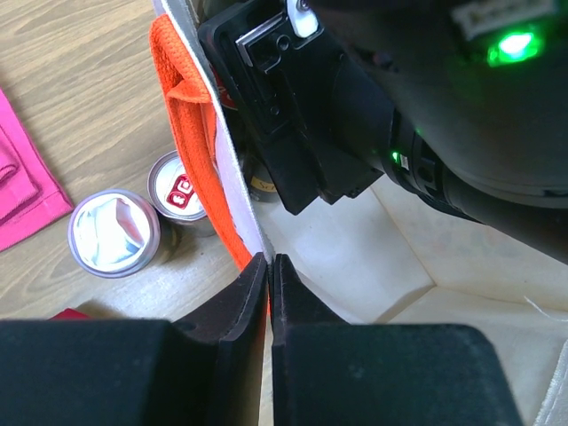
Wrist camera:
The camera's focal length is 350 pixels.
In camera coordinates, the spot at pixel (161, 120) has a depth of 37.9 centimetres.
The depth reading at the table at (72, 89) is 36.7 centimetres.
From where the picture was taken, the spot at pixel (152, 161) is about 37.1 centimetres away.
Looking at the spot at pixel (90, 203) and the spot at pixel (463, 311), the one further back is the spot at pixel (463, 311).
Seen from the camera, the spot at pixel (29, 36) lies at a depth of 36.7 centimetres.
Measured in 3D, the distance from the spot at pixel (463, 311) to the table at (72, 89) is 45.0 centimetres.
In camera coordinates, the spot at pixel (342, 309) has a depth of 37.7 centimetres.
